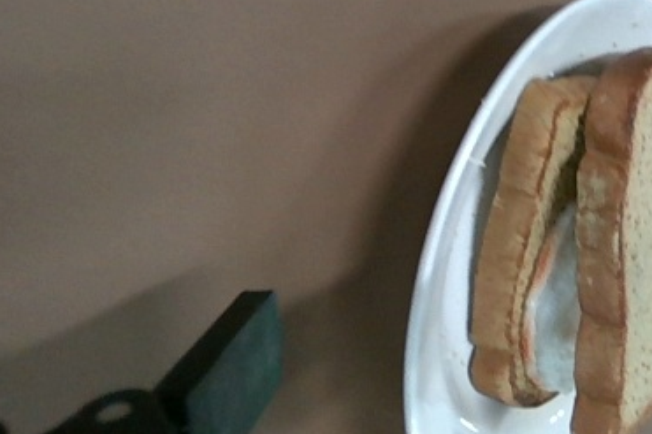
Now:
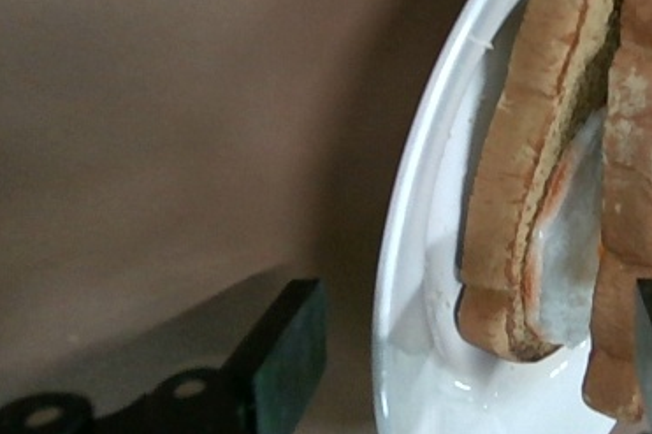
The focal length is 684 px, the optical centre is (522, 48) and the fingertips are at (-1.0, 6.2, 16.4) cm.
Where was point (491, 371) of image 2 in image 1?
[500, 418]
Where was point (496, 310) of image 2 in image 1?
[500, 365]
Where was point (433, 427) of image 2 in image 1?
out of view
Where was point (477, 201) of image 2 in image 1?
[481, 278]
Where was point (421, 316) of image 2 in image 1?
[441, 373]
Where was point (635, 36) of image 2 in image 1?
[596, 144]
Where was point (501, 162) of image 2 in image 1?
[498, 247]
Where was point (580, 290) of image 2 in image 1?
[569, 346]
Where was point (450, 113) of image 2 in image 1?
[457, 213]
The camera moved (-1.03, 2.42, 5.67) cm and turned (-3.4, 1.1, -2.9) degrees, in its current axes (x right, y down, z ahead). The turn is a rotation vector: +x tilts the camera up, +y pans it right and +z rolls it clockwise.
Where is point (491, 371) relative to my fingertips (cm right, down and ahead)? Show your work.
In image 1: (500, 418)
Lens distortion: small
Corrected for the turn = (500, 418) rotated by (3.4, -1.1, 2.9) degrees = (471, 366)
Parallax in x = 471 - 491 = -20 px
Pixels from centre = 471 - 522 = -51 px
Depth = (focal length · move right - pixels from centre · move ahead) / parallax = (684 · (-1.03) - (-51) · 5.67) / (-20) = (-704.52 - (-289.17)) / (-20) = -415.35 / (-20) = 20.8 cm
Right of the camera = (x - centre x) · depth / focal length = (491 - 522) · 20.8 / 684 = -0.9 cm
Down from the camera = (y - centre y) · depth / focal length = (371 - 48) · 20.8 / 684 = 9.8 cm
From the fingertips = (right, down, depth) - fingertips = (-0.9, 9.8, 20.8) - (-1.0, 6.2, 16.4) = (0.1, 3.6, 4.4) cm
Would the fingertips close on that exact spot? no
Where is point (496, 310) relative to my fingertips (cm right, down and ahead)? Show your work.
In image 1: (500, 365)
Lens distortion: small
Corrected for the turn = (500, 365) rotated by (3.4, -1.1, 2.9) degrees = (473, 315)
Parallax in x = 473 - 496 = -23 px
Pixels from centre = 473 - 522 = -49 px
Depth = (focal length · move right - pixels from centre · move ahead) / parallax = (684 · (-1.03) - (-49) · 5.67) / (-23) = (-704.52 - (-277.83)) / (-23) = -426.69 / (-23) = 18.6 cm
Right of the camera = (x - centre x) · depth / focal length = (496 - 522) · 18.6 / 684 = -0.7 cm
Down from the camera = (y - centre y) · depth / focal length = (310 - 48) · 18.6 / 684 = 7.1 cm
From the fingertips = (right, down, depth) - fingertips = (-0.7, 7.1, 18.6) - (-1.0, 6.2, 16.4) = (0.3, 0.9, 2.2) cm
Would the fingertips close on that exact spot? no
